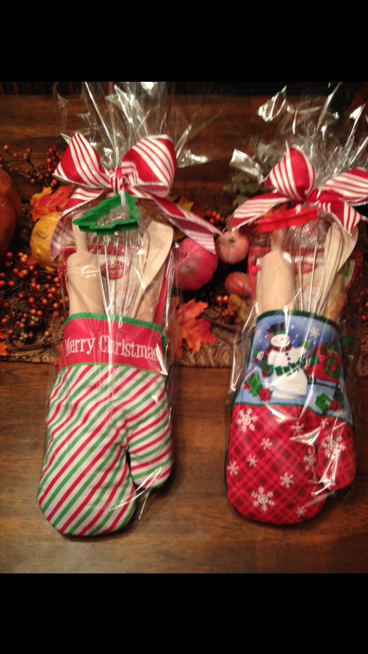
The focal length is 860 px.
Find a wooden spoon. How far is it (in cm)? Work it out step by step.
Location: (154, 257)
Edges: (133, 317), (165, 225)
Size in pixels = √((165 − 133)² + (317 − 225)²) = 97 px
Physical size ≈ 13.1 cm
Distance from the camera = focal length × physical size ÷ size in pixels = 860 × 13.1 ÷ 97 = 116.1 cm
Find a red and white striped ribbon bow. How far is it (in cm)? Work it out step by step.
Location: (129, 178)
Edges: (55, 171), (219, 231)
Size in pixels = √((219 − 55)² + (231 − 171)²) = 175 px
Physical size ≈ 23.6 cm
Distance from the camera = focal length × physical size ÷ size in pixels = 860 × 23.6 ÷ 175 = 116.0 cm
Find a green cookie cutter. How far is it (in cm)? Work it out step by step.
Location: (104, 211)
Edges: (75, 224), (137, 209)
Size in pixels = √((137 − 75)² + (224 − 209)²) = 64 px
Physical size ≈ 8.4 cm
Distance from the camera = focal length × physical size ÷ size in pixels = 860 × 8.4 ÷ 64 = 112.9 cm
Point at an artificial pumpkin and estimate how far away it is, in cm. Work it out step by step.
Location: (43, 240)
Edges: (42, 267), (49, 213)
Size in pixels = √((49 − 42)² + (267 − 213)²) = 54 px
Physical size ≈ 7.8 cm
Distance from the camera = focal length × physical size ÷ size in pixels = 860 × 7.8 ÷ 54 = 124.2 cm
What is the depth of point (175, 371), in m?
1.210
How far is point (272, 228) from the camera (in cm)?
119.3
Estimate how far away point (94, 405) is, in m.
1.083
